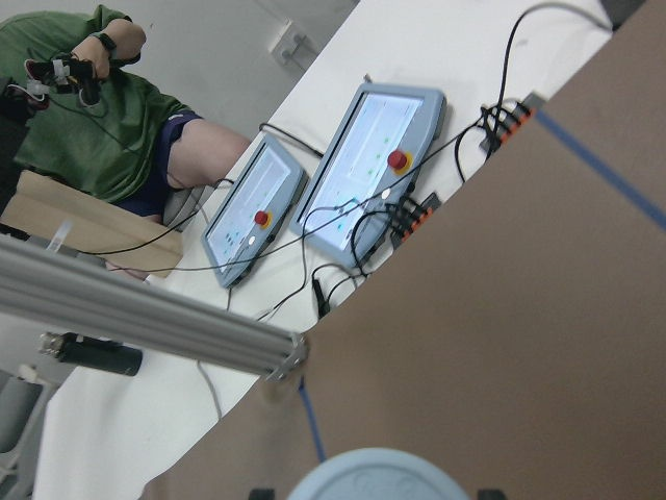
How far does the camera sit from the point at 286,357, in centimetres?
59.8
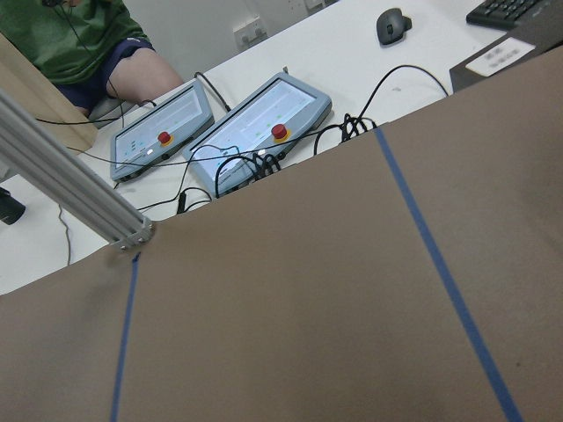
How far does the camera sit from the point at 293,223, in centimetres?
52.1
